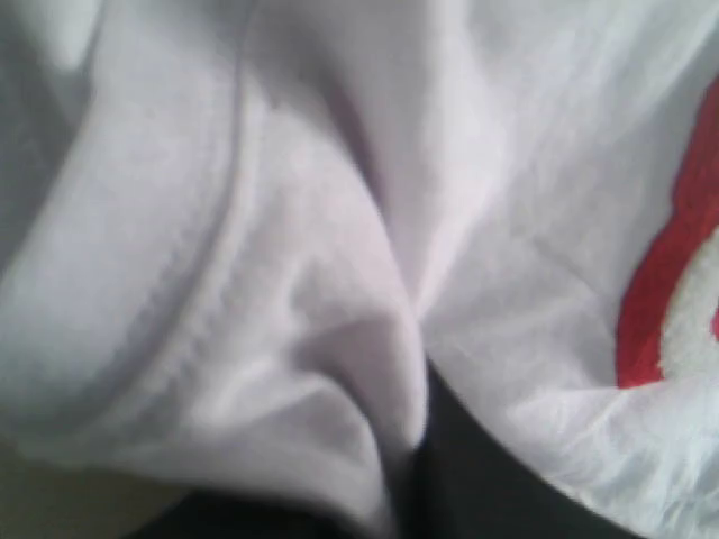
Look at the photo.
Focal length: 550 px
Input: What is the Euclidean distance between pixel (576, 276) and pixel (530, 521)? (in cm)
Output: ~8.9 centimeters
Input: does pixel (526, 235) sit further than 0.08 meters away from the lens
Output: yep
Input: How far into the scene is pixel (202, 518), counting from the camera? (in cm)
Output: ~6.2 centimeters
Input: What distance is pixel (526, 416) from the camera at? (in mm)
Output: ~137 millimeters
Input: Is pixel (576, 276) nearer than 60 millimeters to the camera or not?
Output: nope
